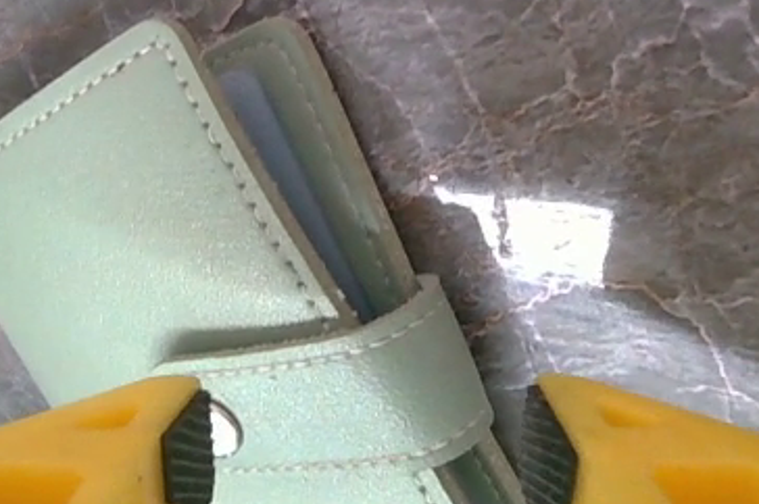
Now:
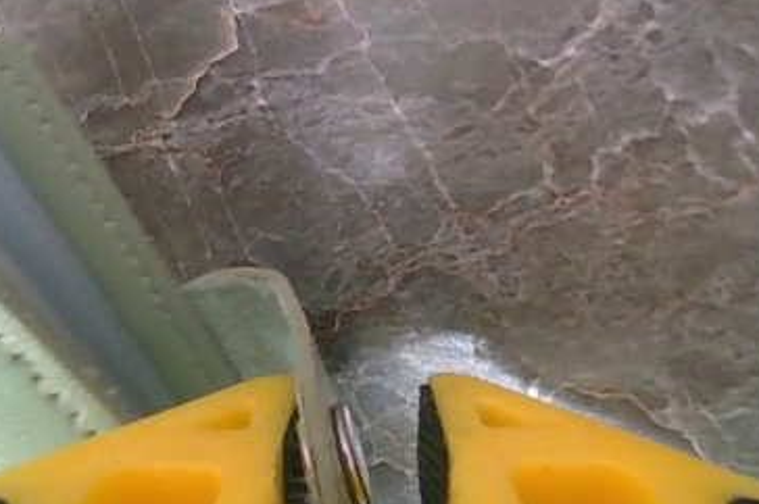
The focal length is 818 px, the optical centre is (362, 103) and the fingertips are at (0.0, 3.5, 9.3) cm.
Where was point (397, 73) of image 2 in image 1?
out of view
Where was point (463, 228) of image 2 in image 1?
[491, 130]
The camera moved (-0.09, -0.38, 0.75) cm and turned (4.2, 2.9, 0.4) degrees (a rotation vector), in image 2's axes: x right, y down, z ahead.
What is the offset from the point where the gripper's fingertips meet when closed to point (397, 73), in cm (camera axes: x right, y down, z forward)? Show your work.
Match in image 1: out of view, so can't triangulate
Estimated depth ≈ 9.5 cm
Right of the camera = (x − centre x) × depth / focal length = (397 − 362) × 9.5 / 818 = 0.4 cm
Down from the camera = (y − centre y) × depth / focal length = (73 − 103) × 9.5 / 818 = -0.3 cm
From the fingertips = (right, down, depth) − fingertips = (0.4, -0.3, 9.5) − (0.0, 3.5, 9.3) = (0.4, -3.8, 0.2) cm
Between the fingers? no
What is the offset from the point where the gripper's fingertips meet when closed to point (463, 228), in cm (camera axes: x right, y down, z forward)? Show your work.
Match in image 1: (491, 130)
Lens distortion: small
Without the rotation = (491, 130) rotated by (-4.2, -2.9, -0.4) degrees = (450, 189)
Shift in y = 189 − 228 = -39 px
Pixels from centre = 189 − 103 = 86 px
Depth = (focal length × move down − pixels from centre × move ahead) / shift = (818 × (-0.38) − 86 × 0.75) / (-39) = (-310.84 − 64.5) / (-39) = -375.34 / (-39) = 9.6 cm
Right of the camera = (x − centre x) × depth / focal length = (463 − 362) × 9.6 / 818 = 1.2 cm
Down from the camera = (y − centre y) × depth / focal length = (228 − 103) × 9.6 / 818 = 1.5 cm
From the fingertips = (right, down, depth) − fingertips = (1.2, 1.5, 9.6) − (0.0, 3.5, 9.3) = (1.2, -2.0, 0.3) cm
Between the fingers? maybe
